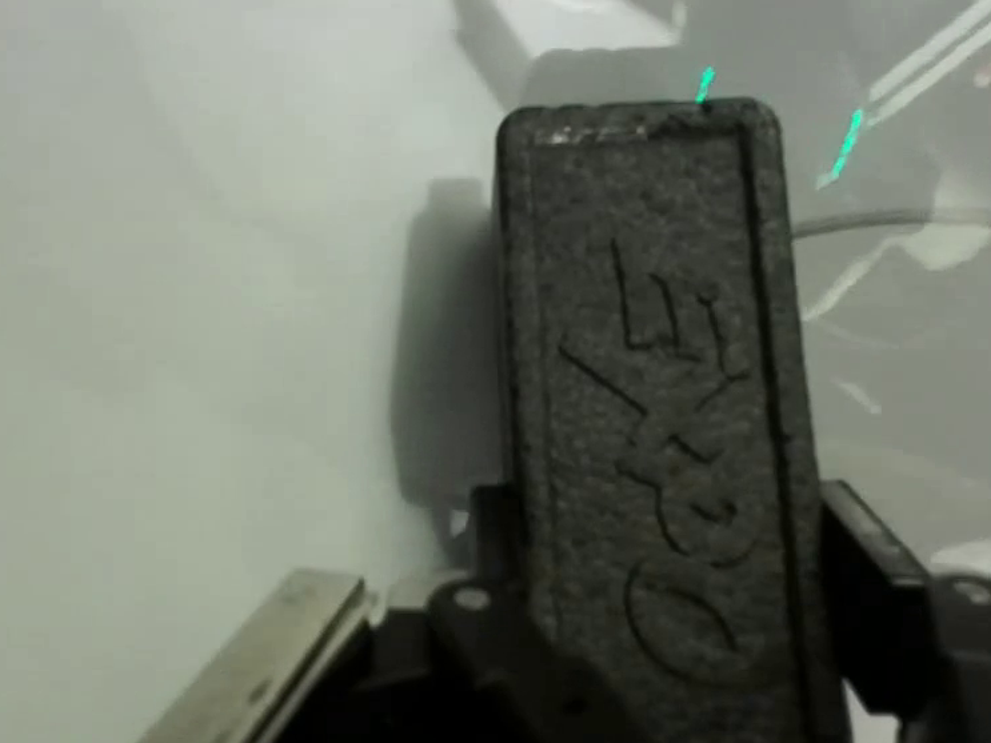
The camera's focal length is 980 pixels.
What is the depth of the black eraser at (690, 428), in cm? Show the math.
Actual size: about 4.9 cm
Opposite edges: (508, 450), (809, 415)
Size in the image = sqrt((809 - 508)^2 + (450 - 415)^2) = 303 px
Depth = focal length * actual size / size in the image = 980 * 4.9 / 303 = 15.8 cm
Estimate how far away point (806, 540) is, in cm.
15.5
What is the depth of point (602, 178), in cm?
16.8
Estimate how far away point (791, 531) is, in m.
0.155
